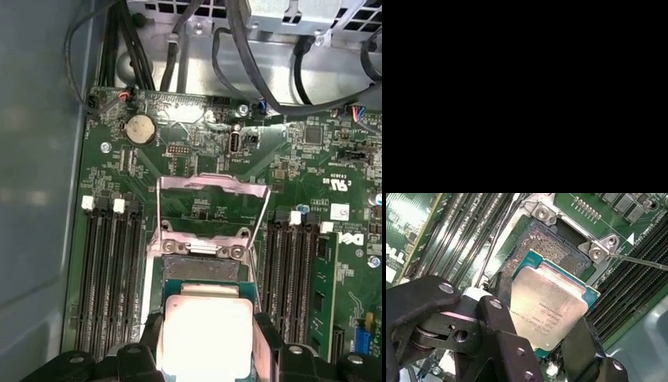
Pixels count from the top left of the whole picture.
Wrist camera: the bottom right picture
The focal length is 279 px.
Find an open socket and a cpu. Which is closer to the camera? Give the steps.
Open socket: at (560, 239), depth ≈ 18.9 cm
Cpu: at (548, 305), depth ≈ 14.7 cm
Compare the depths: 14.7 < 18.9
Answer: cpu
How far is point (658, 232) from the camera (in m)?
0.18
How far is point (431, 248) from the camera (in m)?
0.19
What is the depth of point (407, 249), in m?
0.20
